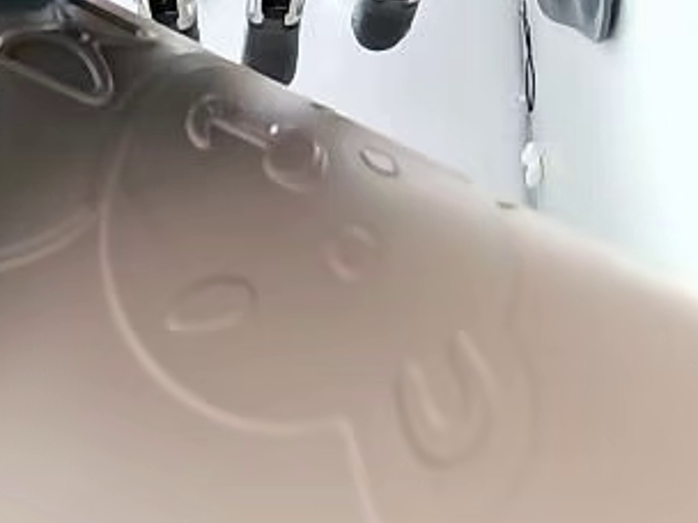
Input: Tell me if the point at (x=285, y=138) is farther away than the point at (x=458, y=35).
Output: No.
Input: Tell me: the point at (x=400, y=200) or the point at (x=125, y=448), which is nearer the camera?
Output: Measured from the camera, the closer of the point at (x=400, y=200) and the point at (x=125, y=448) is the point at (x=125, y=448).
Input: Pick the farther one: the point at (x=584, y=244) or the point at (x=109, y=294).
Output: Of the point at (x=584, y=244) and the point at (x=109, y=294), the one farther from the camera is the point at (x=584, y=244).
